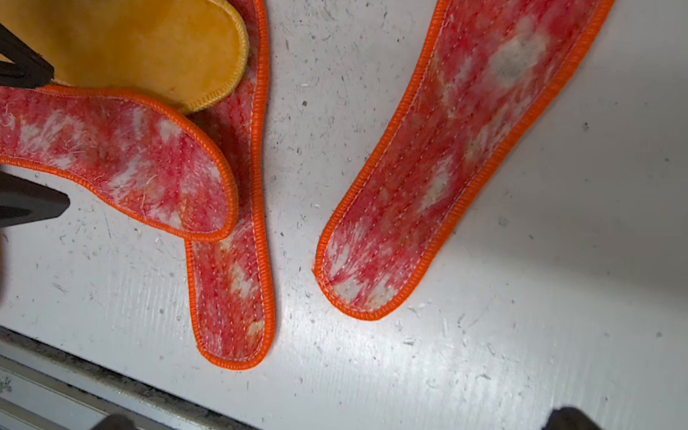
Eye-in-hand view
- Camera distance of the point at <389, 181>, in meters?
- ~0.216 meters
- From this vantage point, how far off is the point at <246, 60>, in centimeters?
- ~22.9 centimeters
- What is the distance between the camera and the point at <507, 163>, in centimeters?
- ~20.7 centimeters
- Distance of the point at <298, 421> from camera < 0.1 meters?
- no
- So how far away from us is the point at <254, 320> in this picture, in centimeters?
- ~24.2 centimeters
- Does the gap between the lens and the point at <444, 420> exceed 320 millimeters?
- no
